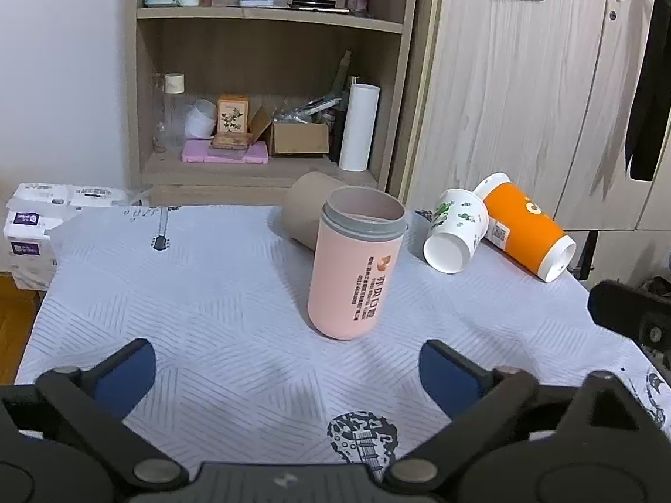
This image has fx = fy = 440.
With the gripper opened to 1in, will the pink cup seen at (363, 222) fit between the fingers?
No.
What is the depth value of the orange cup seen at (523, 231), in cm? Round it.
45cm.
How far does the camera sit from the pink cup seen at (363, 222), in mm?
288mm.
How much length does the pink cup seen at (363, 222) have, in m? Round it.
0.12m.
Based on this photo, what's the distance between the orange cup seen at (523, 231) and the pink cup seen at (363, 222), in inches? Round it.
11in.
